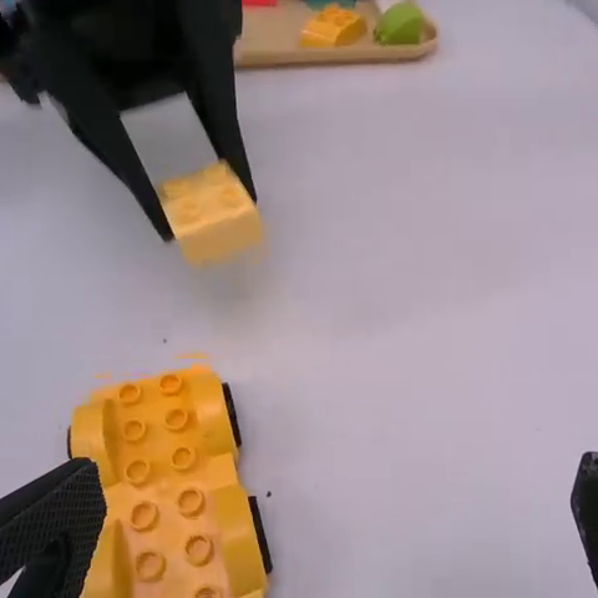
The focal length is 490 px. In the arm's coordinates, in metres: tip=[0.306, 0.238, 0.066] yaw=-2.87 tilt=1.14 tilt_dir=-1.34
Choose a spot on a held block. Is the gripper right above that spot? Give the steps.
Held block: at (211, 214)
Going straight down, the gripper lands at: (314, 584)
Gap right in the image ≈ -0.044 m
Gap up in the image ≈ 0.111 m
Image right, in the arm's axes = (cos(yaw), sin(yaw)) = (cos(-2.87), sin(-2.87)) = (-0.963, -0.268)
Image up, in the arm's axes = (-sin(yaw), cos(yaw)) = (0.268, -0.963)
Move = gap right · image right + gap up · image up = -0.044 · (-0.963, -0.268) + 0.111 · (0.268, -0.963) = (0.072, -0.095) m
New position = tip + move = (0.306, 0.238) + (0.072, -0.095) = (0.378, 0.143) m
Distance to move = √(0.072² + (-0.095)²) = 0.119 m
Lined up (within 0.02 m)? 0.119 ≥ 0.02, so no
